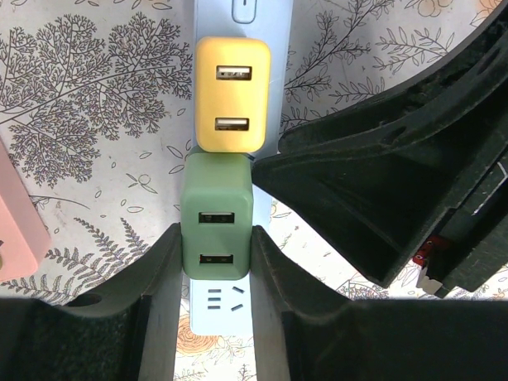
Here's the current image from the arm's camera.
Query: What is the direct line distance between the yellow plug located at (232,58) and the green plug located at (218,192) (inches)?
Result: 1.8
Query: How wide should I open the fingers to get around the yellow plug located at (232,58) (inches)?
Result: 1.0
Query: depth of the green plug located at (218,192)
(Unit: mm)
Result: 120
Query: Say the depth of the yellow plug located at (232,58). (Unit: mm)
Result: 120
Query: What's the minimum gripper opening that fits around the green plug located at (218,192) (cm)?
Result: 2.4
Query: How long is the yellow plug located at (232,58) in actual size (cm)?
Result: 4.0
